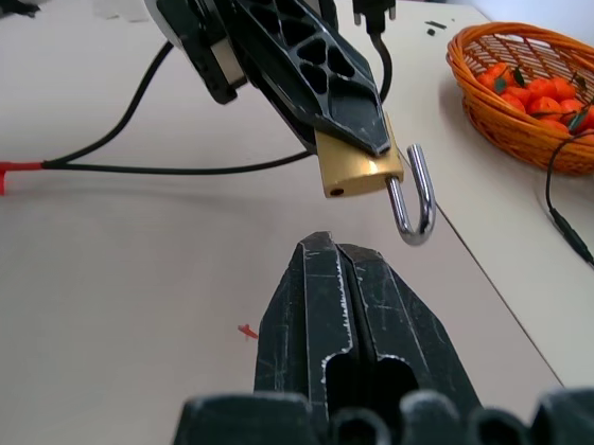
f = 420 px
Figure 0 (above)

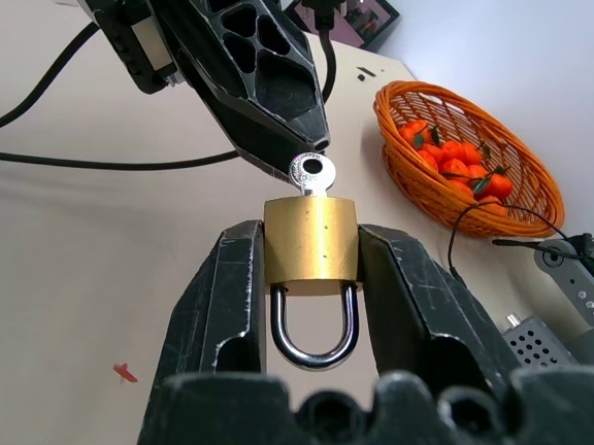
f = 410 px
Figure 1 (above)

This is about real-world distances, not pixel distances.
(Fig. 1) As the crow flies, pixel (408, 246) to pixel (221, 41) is 68 millimeters.
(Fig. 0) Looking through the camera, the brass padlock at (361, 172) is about 117 millimeters away.
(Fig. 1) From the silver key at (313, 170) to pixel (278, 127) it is 14 millimeters.
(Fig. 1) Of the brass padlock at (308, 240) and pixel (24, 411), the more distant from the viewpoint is pixel (24, 411).
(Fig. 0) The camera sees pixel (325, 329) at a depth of 64 millimeters.
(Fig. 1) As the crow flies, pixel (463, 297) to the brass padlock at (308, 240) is 38 millimeters.
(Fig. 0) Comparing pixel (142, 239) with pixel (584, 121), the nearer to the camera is pixel (142, 239).
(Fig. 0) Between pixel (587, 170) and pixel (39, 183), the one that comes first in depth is pixel (39, 183).
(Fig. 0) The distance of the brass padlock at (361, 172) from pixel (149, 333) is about 208 millimeters.
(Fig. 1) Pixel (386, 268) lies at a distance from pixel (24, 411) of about 218 millimeters.
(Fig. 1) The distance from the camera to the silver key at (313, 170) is 107 millimeters.
